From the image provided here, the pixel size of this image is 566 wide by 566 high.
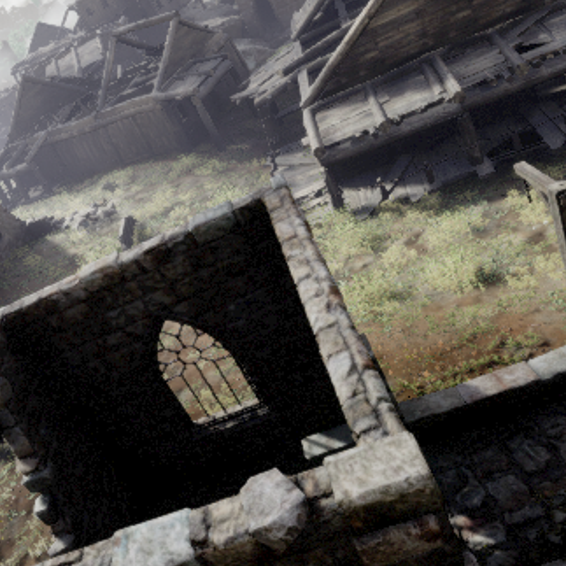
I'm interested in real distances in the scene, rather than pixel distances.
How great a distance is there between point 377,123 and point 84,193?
17.3 metres

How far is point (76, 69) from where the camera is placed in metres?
45.1

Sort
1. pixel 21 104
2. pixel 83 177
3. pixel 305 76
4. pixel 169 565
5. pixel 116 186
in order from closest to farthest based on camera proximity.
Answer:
1. pixel 169 565
2. pixel 305 76
3. pixel 116 186
4. pixel 83 177
5. pixel 21 104

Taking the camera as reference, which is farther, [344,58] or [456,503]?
[344,58]

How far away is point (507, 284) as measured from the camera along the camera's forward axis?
48.8 ft

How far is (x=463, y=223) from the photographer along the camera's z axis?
1733 centimetres

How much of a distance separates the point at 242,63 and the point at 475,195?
22115 mm

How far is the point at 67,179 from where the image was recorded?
33964mm

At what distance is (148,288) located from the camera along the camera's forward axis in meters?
9.68

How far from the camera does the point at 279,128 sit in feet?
99.5

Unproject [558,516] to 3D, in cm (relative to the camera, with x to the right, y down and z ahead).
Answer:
(385, 334, 943)

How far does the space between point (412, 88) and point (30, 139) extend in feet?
81.9

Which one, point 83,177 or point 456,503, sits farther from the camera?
point 83,177

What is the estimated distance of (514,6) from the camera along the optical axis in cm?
1926

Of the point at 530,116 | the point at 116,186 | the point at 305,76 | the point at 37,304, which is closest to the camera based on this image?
the point at 37,304

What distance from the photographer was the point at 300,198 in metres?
22.6

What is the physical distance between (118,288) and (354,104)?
44.3ft

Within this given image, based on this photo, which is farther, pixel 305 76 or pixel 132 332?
pixel 305 76

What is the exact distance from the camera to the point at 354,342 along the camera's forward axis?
5.89 meters

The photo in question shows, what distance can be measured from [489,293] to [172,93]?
64.1 feet

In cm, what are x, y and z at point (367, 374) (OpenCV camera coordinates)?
(72, 82, 552)

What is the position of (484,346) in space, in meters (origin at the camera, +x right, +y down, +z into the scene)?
(4.15, 1.28, 13.30)

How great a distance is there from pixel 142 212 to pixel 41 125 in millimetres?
14462
